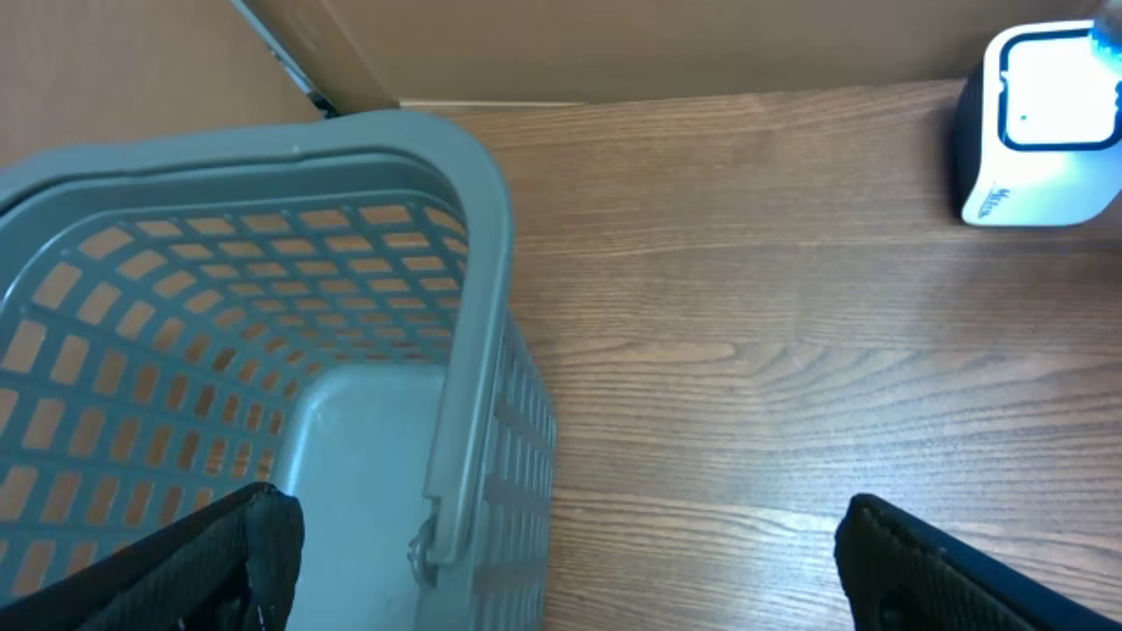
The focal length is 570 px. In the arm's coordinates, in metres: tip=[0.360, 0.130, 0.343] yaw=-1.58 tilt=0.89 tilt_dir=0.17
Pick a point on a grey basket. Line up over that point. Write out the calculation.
Grey basket: at (242, 279)
Where the gripper would land: (664, 558)
Gap right in the image ≈ -0.246 m
Gap up in the image ≈ 0.158 m
Image right, in the arm's axes = (cos(yaw), sin(yaw)) = (cos(-1.58), sin(-1.58)) = (-0.009, -1.000)
Image up, in the arm's axes = (-sin(yaw), cos(yaw)) = (1.000, -0.009)
Move = gap right × image right + gap up × image up = -0.246 × (-0.009, -1.000) + 0.158 × (1.000, -0.009) = (0.160, 0.245) m
New position = tip + move = (0.360, 0.130) + (0.160, 0.245) = (0.520, 0.375) m
Length of the move = √(0.160² + 0.245²) = 0.293 m
Lined up before the move (within 0.02 m)? 0.293 ≥ 0.02, so no
